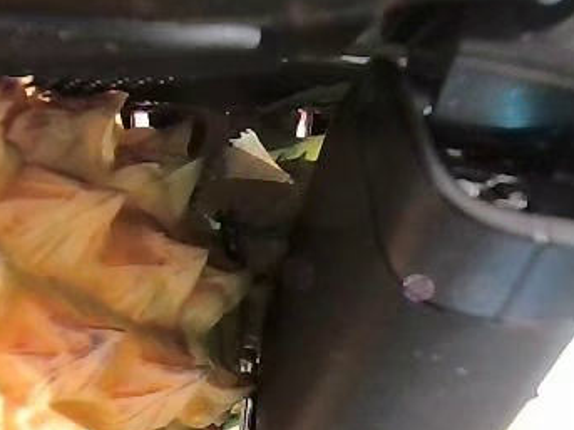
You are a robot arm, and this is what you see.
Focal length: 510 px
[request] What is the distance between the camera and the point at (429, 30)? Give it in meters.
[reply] about 0.059 m
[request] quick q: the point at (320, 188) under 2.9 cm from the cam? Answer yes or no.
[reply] no
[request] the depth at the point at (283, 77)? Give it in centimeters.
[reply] about 7.4 cm
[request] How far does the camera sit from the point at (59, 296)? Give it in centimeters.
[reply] about 6.5 cm
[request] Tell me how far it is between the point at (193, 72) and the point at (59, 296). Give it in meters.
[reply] about 0.035 m
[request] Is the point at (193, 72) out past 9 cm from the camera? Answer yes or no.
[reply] no
